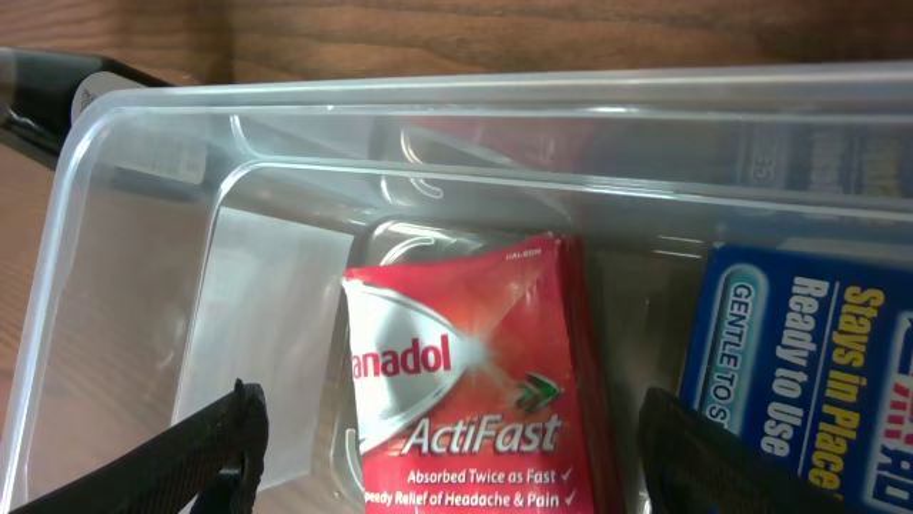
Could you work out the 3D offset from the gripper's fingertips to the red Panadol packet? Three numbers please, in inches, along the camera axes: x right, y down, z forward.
(0.3, 0.4, 0.7)
